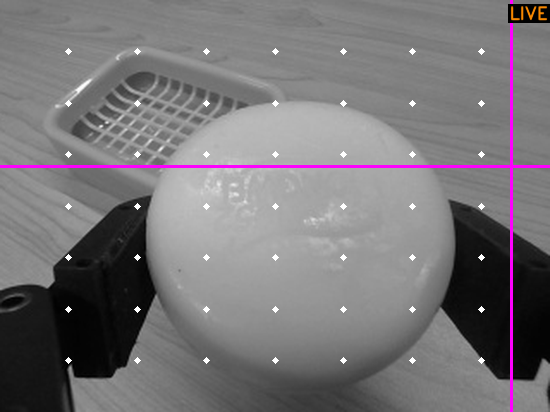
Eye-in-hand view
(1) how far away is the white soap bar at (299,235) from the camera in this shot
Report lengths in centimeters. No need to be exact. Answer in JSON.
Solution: {"result_cm": 7}
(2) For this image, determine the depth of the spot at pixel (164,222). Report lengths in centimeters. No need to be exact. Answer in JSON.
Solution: {"result_cm": 7}
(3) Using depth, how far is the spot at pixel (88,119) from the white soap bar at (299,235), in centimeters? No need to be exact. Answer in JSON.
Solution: {"result_cm": 19}
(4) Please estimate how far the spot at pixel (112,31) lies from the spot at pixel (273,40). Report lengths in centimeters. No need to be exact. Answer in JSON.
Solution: {"result_cm": 14}
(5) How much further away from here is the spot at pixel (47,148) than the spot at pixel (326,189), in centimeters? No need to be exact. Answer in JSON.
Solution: {"result_cm": 16}
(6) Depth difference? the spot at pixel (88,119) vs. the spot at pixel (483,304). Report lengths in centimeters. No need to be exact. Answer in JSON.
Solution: {"result_cm": 14}
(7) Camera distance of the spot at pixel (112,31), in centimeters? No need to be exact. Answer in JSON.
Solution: {"result_cm": 30}
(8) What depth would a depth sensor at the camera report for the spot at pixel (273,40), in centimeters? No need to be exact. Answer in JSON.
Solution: {"result_cm": 27}
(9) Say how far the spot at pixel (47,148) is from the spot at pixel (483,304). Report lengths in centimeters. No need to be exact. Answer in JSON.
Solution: {"result_cm": 25}
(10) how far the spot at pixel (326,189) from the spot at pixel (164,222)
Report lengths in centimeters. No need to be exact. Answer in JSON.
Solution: {"result_cm": 3}
